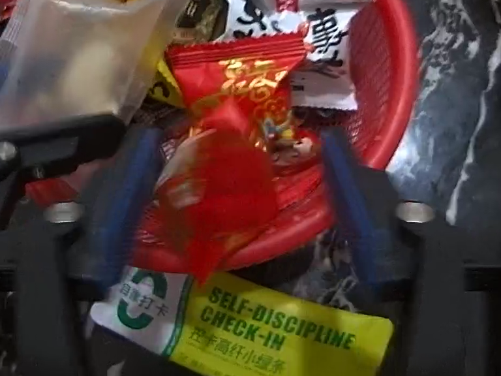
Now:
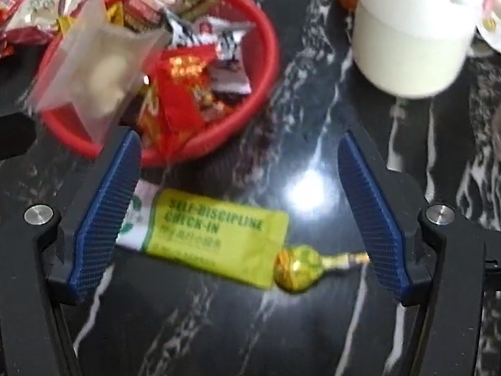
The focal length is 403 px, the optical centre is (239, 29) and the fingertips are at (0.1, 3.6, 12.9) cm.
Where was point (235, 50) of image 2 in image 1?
[339, 44]
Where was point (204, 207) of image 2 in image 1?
[264, 309]
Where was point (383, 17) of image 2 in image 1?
out of view
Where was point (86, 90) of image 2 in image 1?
[56, 101]
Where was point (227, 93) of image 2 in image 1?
[318, 108]
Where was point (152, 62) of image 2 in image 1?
[185, 64]
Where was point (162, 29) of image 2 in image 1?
[205, 0]
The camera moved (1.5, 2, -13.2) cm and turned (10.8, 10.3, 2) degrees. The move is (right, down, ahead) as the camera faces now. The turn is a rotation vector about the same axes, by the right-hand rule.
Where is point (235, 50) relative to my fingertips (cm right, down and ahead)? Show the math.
Match in image 1: (339, 44)
Lens distortion: small
Corrected for the turn = (339, 44) rotated by (-10.8, -10.3, -2) degrees = (268, 118)
Shift in y = 118 - 50 = 68 px
Pixels from centre = 118 - 29 = 89 px
Depth = (focal length × move down - pixels from centre × move ahead) / shift = (403 × 2 - 89 × (-13.2)) / 68 = (806 - (-1174.8)) / 68 = 1980.8 / 68 = 29.1 cm
Right of the camera = (x - centre x) × depth / focal length = (235 - 239) × 29.1 / 403 = -0.3 cm
Down from the camera = (y - centre y) × depth / focal length = (50 - 29) × 29.1 / 403 = 1.5 cm
From the fingertips = (right, down, depth) - fingertips = (-0.3, 1.5, 29.1) - (0.1, 3.6, 12.9) = (-0.4, -2.1, 16.2) cm
Between the fingers? no
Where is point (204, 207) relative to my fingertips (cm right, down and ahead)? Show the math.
Match in image 1: (264, 309)
Lens distortion: too large to triangulate
Depth by eye ≈ 24.2 cm
Right of the camera ≈ -2.3 cm
Down from the camera ≈ 11.6 cm
From the fingertips = (right, down, depth) - fingertips = (-2.3, 11.6, 24.2) - (0.1, 3.6, 12.9) = (-2.4, 8.0, 11.3) cm
Between the fingers? no
